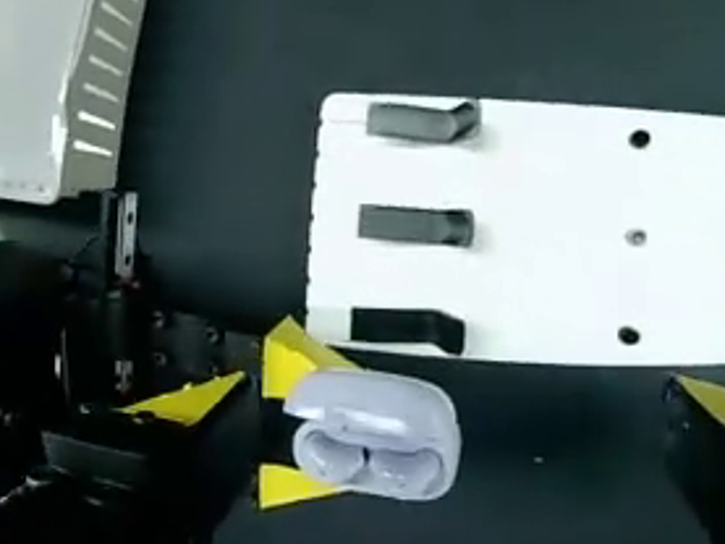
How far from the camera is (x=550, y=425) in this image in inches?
13.01

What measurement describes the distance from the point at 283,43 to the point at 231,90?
0.050m

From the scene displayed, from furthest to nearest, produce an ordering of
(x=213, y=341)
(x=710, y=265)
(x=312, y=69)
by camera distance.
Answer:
(x=312, y=69) > (x=710, y=265) > (x=213, y=341)

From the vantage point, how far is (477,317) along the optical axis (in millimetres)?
330

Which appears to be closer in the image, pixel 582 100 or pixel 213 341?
pixel 213 341

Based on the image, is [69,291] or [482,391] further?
[482,391]

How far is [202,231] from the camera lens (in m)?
0.381

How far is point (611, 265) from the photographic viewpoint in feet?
1.008

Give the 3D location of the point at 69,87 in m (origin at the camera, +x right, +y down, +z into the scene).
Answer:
(-0.200, -0.111, 0.316)

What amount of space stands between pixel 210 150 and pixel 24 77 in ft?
0.775

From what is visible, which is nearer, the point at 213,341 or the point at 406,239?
the point at 213,341

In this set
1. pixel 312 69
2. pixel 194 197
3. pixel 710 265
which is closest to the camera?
pixel 710 265

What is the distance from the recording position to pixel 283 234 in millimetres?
365

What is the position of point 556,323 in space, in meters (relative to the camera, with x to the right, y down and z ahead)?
(0.115, 0.033, 0.318)

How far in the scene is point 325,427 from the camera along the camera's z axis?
15.7 cm

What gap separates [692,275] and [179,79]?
1.250ft

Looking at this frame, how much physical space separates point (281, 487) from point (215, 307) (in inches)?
8.78

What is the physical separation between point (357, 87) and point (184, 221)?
0.156 metres

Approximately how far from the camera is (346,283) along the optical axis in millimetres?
348

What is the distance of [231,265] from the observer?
377 millimetres

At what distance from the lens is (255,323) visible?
1.229ft

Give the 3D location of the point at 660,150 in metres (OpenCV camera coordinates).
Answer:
(0.180, -0.071, 0.294)

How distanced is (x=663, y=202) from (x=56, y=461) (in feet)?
1.071
